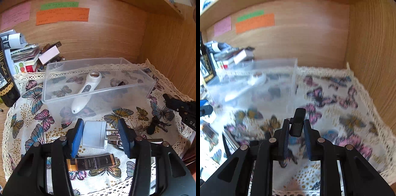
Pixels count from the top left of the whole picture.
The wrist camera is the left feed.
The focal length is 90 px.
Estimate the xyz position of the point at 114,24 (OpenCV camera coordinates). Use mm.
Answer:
(69, -326, 313)

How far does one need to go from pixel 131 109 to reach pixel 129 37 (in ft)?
1.231

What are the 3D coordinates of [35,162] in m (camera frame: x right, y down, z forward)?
(-0.046, 0.048, 0.044)

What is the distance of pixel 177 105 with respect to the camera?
0.149 metres

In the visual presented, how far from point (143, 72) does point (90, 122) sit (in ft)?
0.685

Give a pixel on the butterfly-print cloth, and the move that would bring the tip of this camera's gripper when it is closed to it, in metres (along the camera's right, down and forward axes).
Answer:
[30,120], offset (-0.159, 0.018, 0.035)

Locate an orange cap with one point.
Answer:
(73,168)

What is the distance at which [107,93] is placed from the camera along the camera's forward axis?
0.534ft

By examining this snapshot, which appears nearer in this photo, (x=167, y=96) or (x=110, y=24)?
(x=167, y=96)

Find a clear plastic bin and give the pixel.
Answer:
(139, 96)

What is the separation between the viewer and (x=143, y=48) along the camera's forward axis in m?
0.418

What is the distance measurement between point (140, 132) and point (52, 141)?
182mm

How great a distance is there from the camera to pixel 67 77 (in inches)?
12.03

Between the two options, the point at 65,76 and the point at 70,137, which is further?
the point at 65,76

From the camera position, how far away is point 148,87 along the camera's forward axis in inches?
8.13

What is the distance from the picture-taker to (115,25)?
0.315 metres

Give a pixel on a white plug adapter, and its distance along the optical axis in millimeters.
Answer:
[94, 135], 105 millimeters

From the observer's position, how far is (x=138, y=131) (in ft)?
0.593

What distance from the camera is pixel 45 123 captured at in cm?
17.0

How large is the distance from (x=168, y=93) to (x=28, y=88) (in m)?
0.522

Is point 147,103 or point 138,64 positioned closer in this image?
point 147,103
